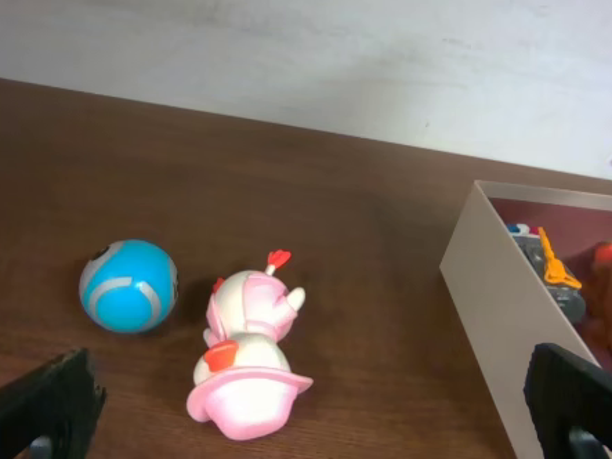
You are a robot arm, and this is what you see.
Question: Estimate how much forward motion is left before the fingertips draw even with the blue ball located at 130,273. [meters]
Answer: Close to 0.151 meters.

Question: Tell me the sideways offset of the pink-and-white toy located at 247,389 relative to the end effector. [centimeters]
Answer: Around 3.5 centimeters left.

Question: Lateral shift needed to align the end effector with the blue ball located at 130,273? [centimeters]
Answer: Something like 11.1 centimeters left.

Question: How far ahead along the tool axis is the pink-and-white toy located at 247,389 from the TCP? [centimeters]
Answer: Roughly 9.3 centimeters.

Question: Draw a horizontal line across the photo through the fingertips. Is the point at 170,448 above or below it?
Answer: The point at 170,448 appears below the fingertips in the photo.

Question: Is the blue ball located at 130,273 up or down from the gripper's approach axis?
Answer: The gripper should go down.

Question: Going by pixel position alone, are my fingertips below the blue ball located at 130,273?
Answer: Yes.

